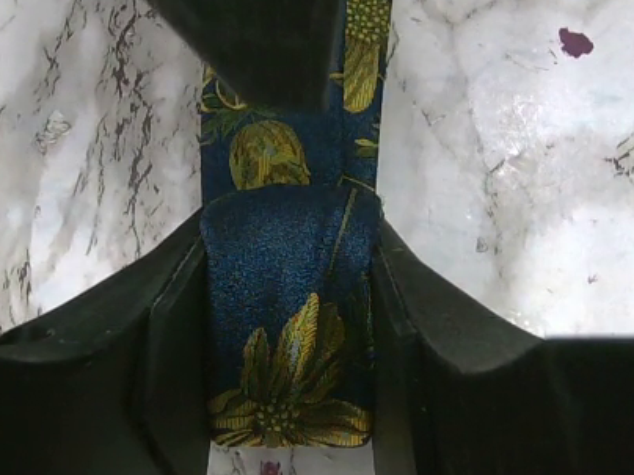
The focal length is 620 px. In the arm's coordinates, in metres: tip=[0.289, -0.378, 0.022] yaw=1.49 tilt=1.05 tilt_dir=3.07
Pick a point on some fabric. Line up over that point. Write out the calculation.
Fabric: at (291, 213)
Spot straight below the gripper: (294, 227)
Error right in the image: about 0.001 m
Error up in the image: about 0.001 m
Image right, in the arm's axes = (cos(yaw), sin(yaw)) = (cos(1.49), sin(1.49)) = (0.081, 0.997)
Image up, in the arm's axes = (-sin(yaw), cos(yaw)) = (-0.997, 0.081)
Move = error right * image right + error up * image up = 0.001 * (0.081, 0.997) + 0.001 * (-0.997, 0.081) = (-0.001, 0.001) m
Target = tip + move = (0.289, -0.378) + (-0.001, 0.001) = (0.288, -0.377) m
Length of the move = sqrt((-0.001)^2 + 0.001^2) = 0.001 m
Lined up to begin with (within 0.02 m)? 0.001 < 0.02, so yes
